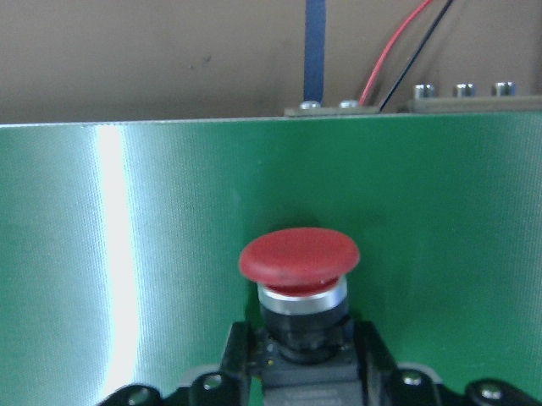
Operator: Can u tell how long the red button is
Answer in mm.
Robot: Around 40 mm long.
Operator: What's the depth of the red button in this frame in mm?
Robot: Close to 128 mm.
